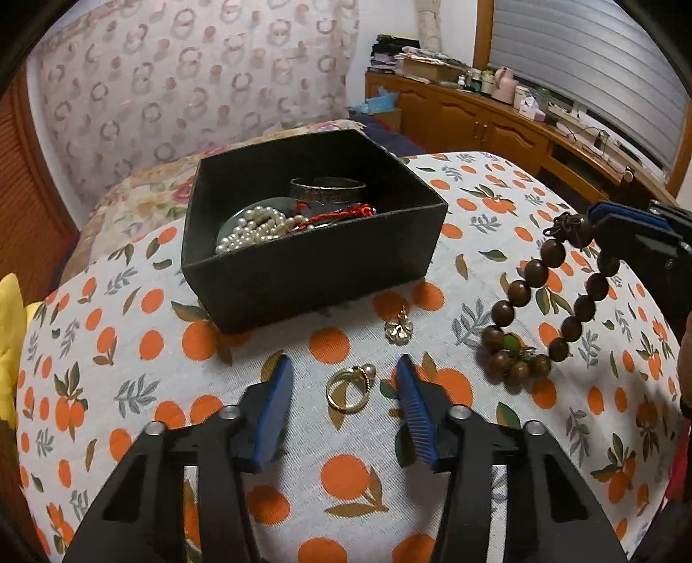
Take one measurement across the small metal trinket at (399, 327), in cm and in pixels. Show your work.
Actual span ≈ 1.6 cm
Edges: (385, 334), (411, 322)
Span in the image = √((411 - 385)² + (334 - 322)²) = 29 px
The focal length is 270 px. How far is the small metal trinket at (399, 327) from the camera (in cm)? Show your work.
Distance from the camera = focal length × actual span / span in the image = 270 × 1.6 / 29 = 14.9 cm
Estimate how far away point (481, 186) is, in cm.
25.3
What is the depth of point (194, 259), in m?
0.109
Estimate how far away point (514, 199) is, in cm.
24.3
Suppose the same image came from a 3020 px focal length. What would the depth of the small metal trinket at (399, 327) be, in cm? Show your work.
Distance from the camera = focal length × actual span / span in the image = 3020 × 1.6 / 29 = 166.6 cm
